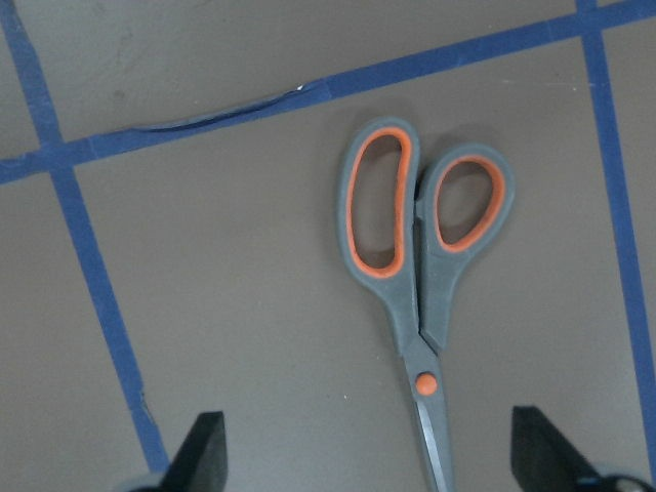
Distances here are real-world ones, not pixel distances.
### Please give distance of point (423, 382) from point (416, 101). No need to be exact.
~127 millimetres

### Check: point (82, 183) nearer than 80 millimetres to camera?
no

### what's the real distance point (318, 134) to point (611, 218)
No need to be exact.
~143 millimetres

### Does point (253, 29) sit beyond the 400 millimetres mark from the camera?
no

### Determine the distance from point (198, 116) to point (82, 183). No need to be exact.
~57 millimetres

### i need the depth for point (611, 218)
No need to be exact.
~223 millimetres

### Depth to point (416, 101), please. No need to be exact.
~209 millimetres

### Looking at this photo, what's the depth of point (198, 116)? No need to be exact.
~201 millimetres

